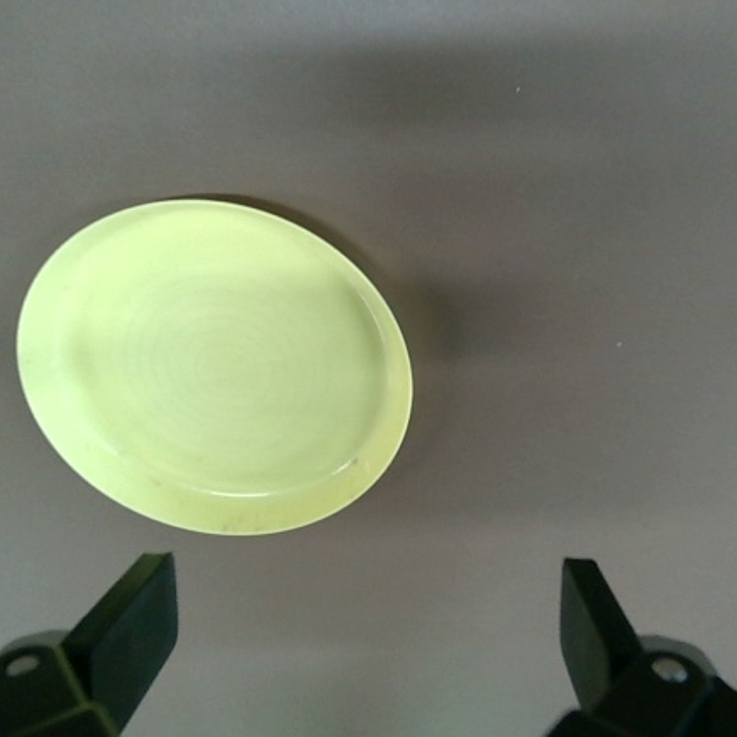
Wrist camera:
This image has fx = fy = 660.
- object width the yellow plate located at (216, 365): 18.5 cm
